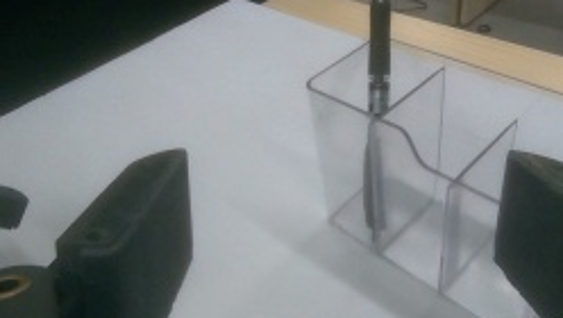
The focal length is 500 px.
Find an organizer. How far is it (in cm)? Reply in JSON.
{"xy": [412, 162], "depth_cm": 21.9}
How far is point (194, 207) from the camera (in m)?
0.335
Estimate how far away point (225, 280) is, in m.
0.286
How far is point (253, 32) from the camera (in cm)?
52.0
